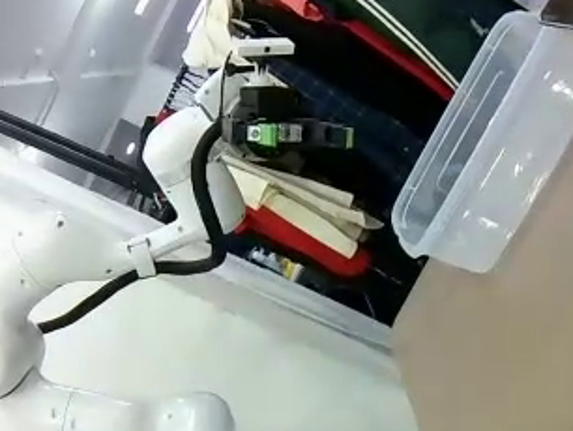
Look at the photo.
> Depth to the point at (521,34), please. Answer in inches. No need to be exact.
32 inches
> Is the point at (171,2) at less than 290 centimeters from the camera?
no
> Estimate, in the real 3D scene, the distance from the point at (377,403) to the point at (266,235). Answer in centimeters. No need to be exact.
65 centimeters
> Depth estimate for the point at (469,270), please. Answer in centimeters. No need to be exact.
79 centimeters
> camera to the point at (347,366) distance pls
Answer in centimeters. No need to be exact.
205 centimeters
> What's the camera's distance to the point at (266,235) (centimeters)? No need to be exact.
220 centimeters
